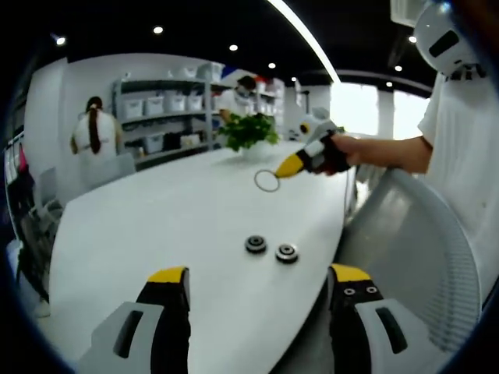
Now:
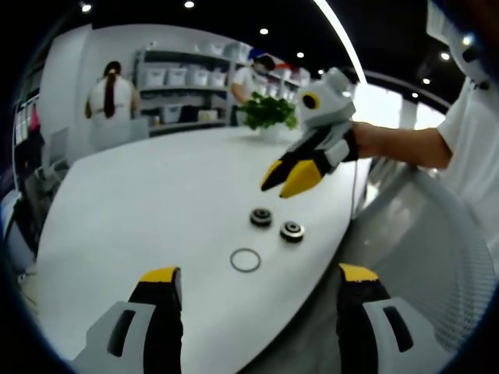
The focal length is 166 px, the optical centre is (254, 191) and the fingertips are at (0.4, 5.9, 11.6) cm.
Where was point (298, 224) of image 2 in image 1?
[291, 246]
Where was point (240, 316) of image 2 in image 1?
[250, 335]
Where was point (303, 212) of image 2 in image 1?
[295, 231]
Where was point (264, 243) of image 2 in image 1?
[262, 268]
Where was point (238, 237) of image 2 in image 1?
[237, 264]
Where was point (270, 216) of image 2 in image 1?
[264, 243]
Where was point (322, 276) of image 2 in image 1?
[321, 288]
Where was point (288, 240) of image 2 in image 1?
[284, 262]
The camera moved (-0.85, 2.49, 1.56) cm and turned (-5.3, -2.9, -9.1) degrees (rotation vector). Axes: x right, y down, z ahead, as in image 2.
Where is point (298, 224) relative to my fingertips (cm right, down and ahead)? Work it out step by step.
In image 1: (291, 246)
Lens distortion: too large to triangulate
Depth by eye ≈ 28.6 cm
Right of the camera ≈ 7.8 cm
Down from the camera ≈ 5.9 cm
Offset = (right, down, depth) - fingertips = (7.8, 5.9, 28.6) - (0.4, 5.9, 11.6) = (7.4, 0.0, 17.0) cm
Between the fingers? no
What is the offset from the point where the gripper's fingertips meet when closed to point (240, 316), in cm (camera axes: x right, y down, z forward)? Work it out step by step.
In image 1: (250, 335)
Lens distortion: too large to triangulate
Depth by eye ≈ 15.2 cm
Right of the camera ≈ -1.6 cm
Down from the camera ≈ 14.6 cm
Offset = (right, down, depth) - fingertips = (-1.6, 14.6, 15.2) - (0.4, 5.9, 11.6) = (-2.0, 8.7, 3.6) cm
Between the fingers? no
